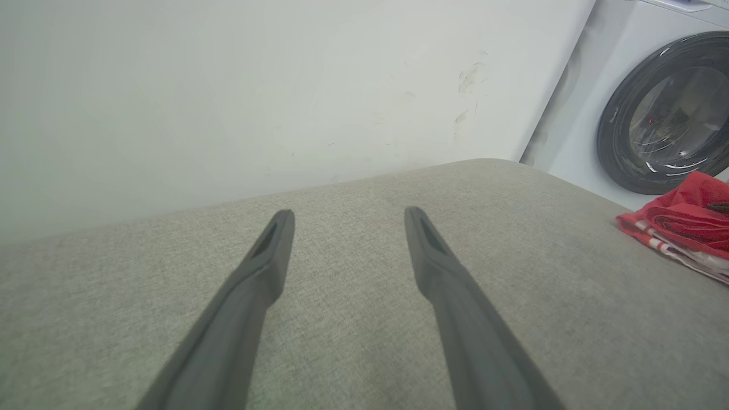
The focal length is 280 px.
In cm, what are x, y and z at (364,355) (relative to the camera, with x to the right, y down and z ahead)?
(0.1, 7.4, 13.0)

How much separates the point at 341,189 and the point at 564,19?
2.745 feet

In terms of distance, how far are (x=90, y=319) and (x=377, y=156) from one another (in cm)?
48.0

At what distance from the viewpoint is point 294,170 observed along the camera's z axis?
45.6 cm

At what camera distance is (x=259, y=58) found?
34.8 centimetres

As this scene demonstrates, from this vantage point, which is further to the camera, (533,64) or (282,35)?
(533,64)

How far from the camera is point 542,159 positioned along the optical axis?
936 millimetres

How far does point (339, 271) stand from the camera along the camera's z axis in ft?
0.577

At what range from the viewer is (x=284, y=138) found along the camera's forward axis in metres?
0.420

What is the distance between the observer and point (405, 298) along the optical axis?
16.4 cm

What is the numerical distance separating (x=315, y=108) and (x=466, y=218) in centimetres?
28.3

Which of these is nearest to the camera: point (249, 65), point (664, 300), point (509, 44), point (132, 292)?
point (132, 292)

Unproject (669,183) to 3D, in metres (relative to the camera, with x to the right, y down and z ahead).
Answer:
(0.896, -0.037, 0.774)

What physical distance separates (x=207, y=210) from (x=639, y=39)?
1.051m

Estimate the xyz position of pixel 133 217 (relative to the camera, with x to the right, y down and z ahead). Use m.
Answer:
(-0.286, 0.026, 0.341)

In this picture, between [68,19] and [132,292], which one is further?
[68,19]

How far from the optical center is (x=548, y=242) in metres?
0.246

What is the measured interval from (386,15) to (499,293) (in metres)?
0.427

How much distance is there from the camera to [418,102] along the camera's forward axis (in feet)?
1.821

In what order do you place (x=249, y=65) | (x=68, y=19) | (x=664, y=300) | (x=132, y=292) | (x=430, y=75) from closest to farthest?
(x=132, y=292) < (x=664, y=300) < (x=68, y=19) < (x=249, y=65) < (x=430, y=75)

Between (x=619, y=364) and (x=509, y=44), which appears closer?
(x=619, y=364)

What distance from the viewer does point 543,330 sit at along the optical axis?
0.158m

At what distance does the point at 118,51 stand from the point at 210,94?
9.1cm
